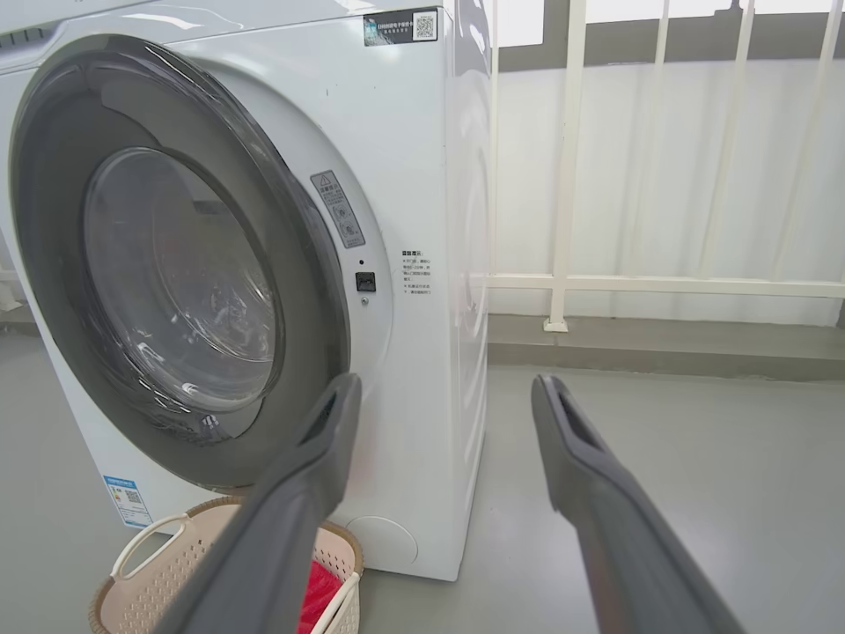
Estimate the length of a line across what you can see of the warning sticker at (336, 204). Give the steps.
Actual size: about 8.5 cm
Edges: (320, 172), (358, 246)
Size in pixels = sqrt((358 - 320)^2 + (246 - 172)^2) = 83 px
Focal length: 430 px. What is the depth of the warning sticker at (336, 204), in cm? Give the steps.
Distance = focal length * actual size / size in pixels = 430 * 8.5 / 83 = 44.0 cm
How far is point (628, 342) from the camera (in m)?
1.226
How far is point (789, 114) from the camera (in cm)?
105.6
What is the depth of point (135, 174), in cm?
49.4
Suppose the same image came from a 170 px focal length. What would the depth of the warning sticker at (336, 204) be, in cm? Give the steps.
Distance = focal length * actual size / size in pixels = 170 * 8.5 / 83 = 17.4 cm
